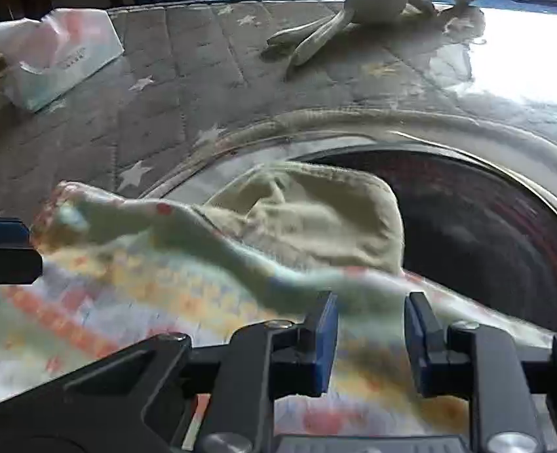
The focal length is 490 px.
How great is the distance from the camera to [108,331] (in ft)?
0.715

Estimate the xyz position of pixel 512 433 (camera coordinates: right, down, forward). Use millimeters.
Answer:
(30, 29, 55)

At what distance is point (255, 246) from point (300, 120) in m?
0.123

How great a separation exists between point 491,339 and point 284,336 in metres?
0.041

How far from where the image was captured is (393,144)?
11.30 inches

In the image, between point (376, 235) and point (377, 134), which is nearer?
point (376, 235)

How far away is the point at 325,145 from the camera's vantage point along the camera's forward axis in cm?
30.1

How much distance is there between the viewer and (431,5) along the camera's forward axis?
39.8 cm

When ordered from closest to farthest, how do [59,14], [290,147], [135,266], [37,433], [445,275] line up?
[37,433]
[445,275]
[135,266]
[290,147]
[59,14]

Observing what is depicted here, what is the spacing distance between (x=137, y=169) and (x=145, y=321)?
14.7cm

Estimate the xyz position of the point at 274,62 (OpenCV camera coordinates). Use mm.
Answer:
(-6, -138, 396)

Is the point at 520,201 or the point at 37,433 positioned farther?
the point at 520,201

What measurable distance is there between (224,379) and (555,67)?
34.5 cm

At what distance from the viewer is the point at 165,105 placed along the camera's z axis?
0.386m

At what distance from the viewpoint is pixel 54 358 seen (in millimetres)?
215

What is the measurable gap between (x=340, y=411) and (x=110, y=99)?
359mm

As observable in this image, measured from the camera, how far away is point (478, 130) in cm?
27.6

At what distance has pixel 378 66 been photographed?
35.5 cm

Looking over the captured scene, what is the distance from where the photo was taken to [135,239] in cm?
25.6

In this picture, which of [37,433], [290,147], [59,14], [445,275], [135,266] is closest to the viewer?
[37,433]

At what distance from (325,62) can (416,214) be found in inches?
7.17

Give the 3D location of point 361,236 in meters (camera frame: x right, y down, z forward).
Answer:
(0.040, 0.005, 0.235)
